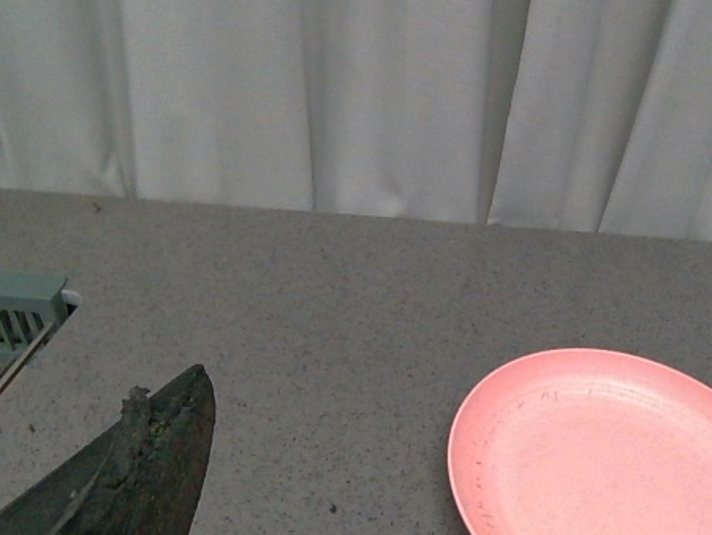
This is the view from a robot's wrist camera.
> Pixel (217,368): less than 40cm from camera?
no
> What's the range from the camera to the plate at (611,493)?
Estimated at 39.6cm.
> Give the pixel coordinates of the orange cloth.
I can't see the orange cloth here.
